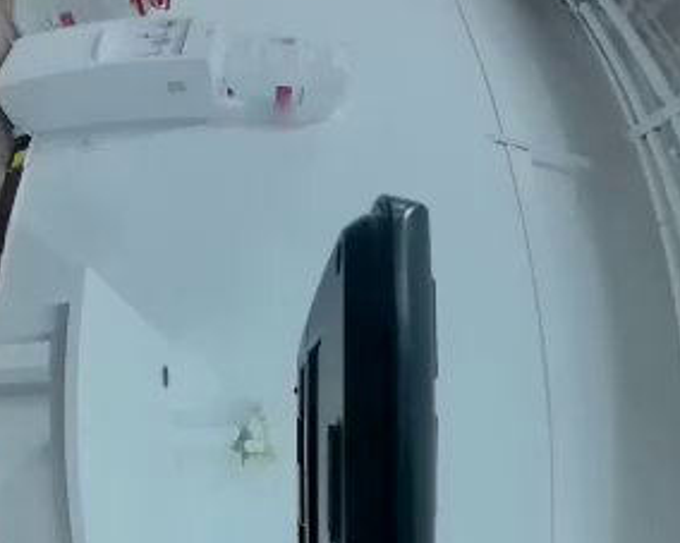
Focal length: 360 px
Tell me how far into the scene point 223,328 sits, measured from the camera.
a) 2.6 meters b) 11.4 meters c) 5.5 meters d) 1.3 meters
d
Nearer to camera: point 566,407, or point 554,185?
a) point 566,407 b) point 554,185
a
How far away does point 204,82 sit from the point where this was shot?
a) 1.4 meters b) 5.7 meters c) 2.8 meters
a
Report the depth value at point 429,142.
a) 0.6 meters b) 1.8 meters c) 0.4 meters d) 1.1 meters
b
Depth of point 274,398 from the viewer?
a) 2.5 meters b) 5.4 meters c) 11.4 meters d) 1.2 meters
d
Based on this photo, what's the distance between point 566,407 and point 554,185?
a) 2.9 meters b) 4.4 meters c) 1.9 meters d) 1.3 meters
d
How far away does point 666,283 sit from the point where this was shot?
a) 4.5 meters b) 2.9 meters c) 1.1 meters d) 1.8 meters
d
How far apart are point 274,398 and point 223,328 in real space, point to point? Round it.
0.3 meters
